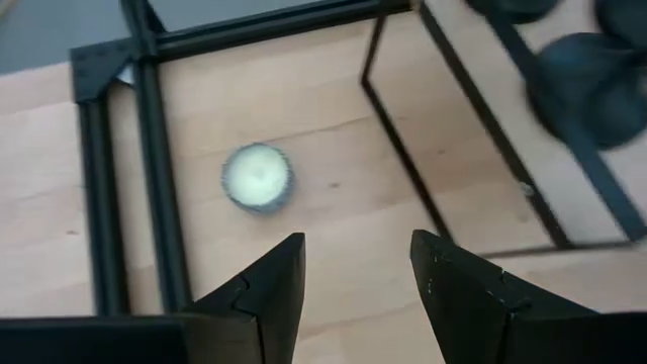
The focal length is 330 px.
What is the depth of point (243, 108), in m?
0.335
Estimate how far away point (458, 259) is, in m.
0.081
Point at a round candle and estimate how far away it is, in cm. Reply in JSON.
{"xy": [257, 171], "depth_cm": 28.9}
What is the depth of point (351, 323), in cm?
28.9
